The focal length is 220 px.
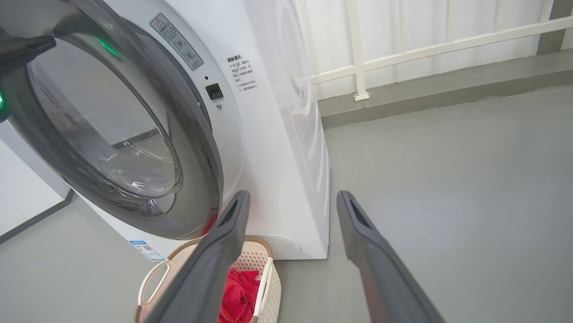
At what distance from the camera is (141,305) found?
48.1 centimetres

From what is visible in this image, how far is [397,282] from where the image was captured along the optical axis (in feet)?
0.206

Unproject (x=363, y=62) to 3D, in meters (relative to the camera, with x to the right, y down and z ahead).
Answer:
(0.419, -0.614, 1.148)

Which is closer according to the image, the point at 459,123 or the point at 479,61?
the point at 459,123

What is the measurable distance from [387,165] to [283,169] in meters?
0.586

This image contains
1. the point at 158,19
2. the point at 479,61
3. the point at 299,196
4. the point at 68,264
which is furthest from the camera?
the point at 479,61

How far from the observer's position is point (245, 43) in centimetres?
29.3

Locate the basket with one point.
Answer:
(264, 244)

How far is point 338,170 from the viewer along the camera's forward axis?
0.901m

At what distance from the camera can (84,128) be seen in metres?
0.458

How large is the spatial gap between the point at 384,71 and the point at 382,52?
0.124 meters

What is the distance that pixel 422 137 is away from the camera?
3.011 feet

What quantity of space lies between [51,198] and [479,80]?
2647 mm

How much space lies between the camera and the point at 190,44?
1.055ft

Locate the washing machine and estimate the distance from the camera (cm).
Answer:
(277, 134), 36.8 cm

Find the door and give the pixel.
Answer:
(196, 147)

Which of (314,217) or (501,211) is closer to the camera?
(314,217)

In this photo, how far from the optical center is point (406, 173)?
776 millimetres

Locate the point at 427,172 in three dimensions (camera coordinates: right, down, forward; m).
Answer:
(0.495, -0.020, 0.748)

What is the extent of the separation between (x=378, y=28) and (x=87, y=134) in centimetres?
127.6
